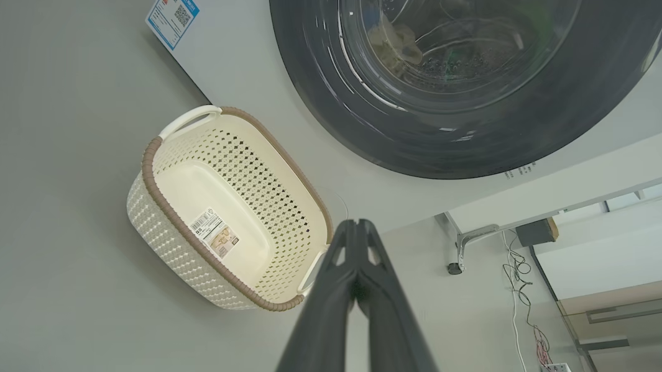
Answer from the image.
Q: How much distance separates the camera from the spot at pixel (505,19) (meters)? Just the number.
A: 0.366
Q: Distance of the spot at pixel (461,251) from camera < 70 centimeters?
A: No
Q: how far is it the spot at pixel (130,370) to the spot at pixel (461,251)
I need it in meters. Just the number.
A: 1.205
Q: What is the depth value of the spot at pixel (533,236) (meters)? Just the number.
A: 3.079
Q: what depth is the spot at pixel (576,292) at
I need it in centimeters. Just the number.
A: 324.7
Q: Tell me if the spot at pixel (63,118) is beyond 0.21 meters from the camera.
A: Yes
